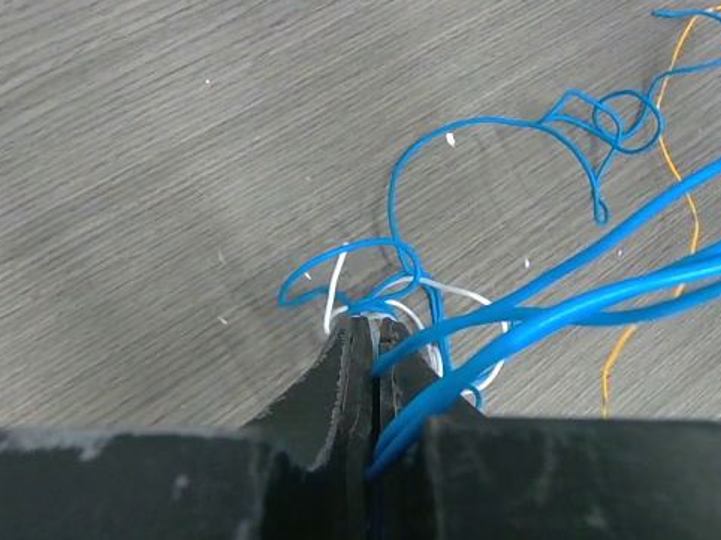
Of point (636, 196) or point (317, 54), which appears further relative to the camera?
point (636, 196)

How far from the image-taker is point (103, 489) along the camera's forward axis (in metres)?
0.033

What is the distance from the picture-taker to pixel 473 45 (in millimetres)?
238

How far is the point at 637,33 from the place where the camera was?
0.262 meters

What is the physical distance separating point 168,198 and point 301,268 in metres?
0.053

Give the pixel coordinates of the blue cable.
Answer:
[501,121]

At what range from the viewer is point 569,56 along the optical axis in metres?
0.252

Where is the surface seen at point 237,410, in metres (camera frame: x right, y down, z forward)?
(-0.044, 0.051, 0.214)

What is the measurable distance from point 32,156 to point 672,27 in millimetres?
276

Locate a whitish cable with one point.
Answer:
[462, 296]

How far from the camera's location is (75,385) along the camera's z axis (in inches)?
7.84

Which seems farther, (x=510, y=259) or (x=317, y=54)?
(x=510, y=259)

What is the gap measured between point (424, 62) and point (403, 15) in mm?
20

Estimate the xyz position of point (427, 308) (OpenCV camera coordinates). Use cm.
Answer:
(2.7, 1.5, 23.4)

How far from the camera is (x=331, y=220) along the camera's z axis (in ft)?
0.731

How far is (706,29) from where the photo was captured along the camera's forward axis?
0.274m

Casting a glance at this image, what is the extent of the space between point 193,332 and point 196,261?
2.5 cm

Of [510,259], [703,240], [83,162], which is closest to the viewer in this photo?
[83,162]

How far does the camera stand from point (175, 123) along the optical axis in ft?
0.677

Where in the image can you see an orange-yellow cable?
(664,86)
